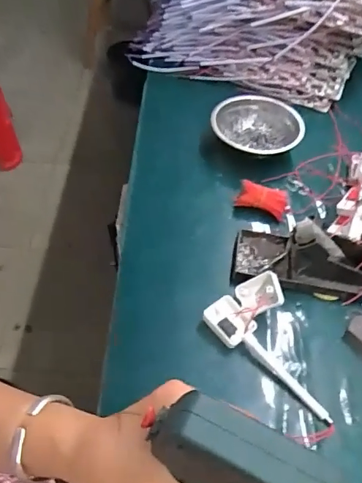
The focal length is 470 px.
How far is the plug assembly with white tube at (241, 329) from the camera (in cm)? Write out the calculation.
Opposite edges: (267, 270), (327, 426)
True span ≈ 16.8 cm
Apparent span = sqrt((327 - 267)^2 + (426 - 270)^2) = 167 px
Depth = focal length * true span / apparent span = 470 * 16.8 / 167 = 47.3 cm
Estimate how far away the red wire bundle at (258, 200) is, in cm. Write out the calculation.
Opposite edges: (238, 192), (288, 209)
True span ≈ 6.7 cm
Apparent span = sqrt((288 - 238)^2 + (209 - 192)^2) = 53 px
Depth = focal length * true span / apparent span = 470 * 6.7 / 53 = 59.4 cm
